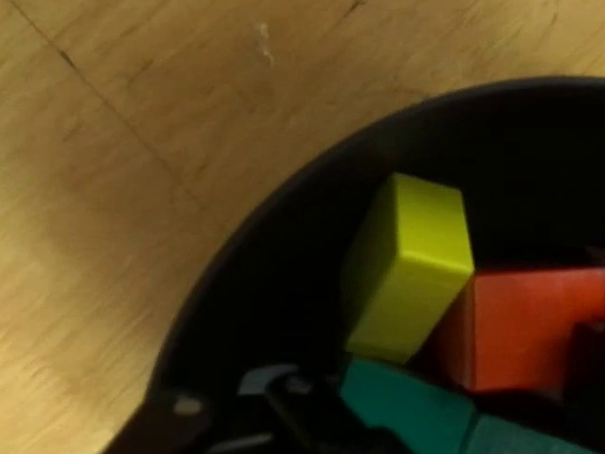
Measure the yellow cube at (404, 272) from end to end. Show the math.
Actual size ≈ 4.3 cm
Edges: (363, 356), (448, 186)
Apparent size = √((448 − 363)² + (356 − 186)²) = 190 px
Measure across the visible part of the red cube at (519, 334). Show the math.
Actual size ≈ 2.7 cm
Edges: (519, 270), (519, 388)
Apparent size = 388 − 270 = 118 px
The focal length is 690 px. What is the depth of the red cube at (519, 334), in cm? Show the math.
Depth = focal length × actual size ÷ apparent size = 690 × 2.7 ÷ 118 = 15.8 cm
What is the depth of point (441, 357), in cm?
16.5
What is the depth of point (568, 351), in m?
0.158
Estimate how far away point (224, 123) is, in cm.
19.0
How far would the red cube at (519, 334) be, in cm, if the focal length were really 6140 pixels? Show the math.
Depth = focal length × actual size ÷ apparent size = 6140 × 2.7 ÷ 118 = 140.5 cm
